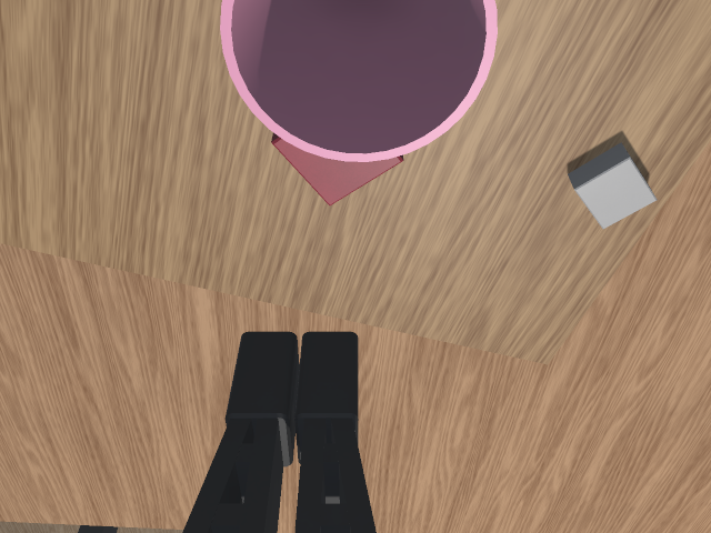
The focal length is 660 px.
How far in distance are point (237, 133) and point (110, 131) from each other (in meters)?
0.06

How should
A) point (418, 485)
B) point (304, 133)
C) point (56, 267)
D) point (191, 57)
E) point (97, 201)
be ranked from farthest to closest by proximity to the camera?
point (418, 485) > point (56, 267) > point (97, 201) > point (191, 57) > point (304, 133)

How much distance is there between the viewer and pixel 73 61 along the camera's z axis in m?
0.30

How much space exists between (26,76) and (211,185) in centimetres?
9.8

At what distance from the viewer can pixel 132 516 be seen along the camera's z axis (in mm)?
560

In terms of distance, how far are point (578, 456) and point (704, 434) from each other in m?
0.09

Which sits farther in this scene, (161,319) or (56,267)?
(161,319)

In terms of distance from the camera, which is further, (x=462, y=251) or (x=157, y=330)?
(x=157, y=330)

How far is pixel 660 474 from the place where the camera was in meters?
0.51

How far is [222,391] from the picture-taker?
45.2 centimetres

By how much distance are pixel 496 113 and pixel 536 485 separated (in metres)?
0.33

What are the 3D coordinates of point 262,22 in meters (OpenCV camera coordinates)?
(-0.029, -0.077, 0.210)

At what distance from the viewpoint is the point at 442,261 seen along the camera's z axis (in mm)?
375

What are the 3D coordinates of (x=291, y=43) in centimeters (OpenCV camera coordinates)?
(-2.2, -7.7, 22.9)

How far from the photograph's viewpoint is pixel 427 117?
20.5 centimetres

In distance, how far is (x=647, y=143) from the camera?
325 millimetres

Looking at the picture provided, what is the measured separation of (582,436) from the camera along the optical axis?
0.48 metres
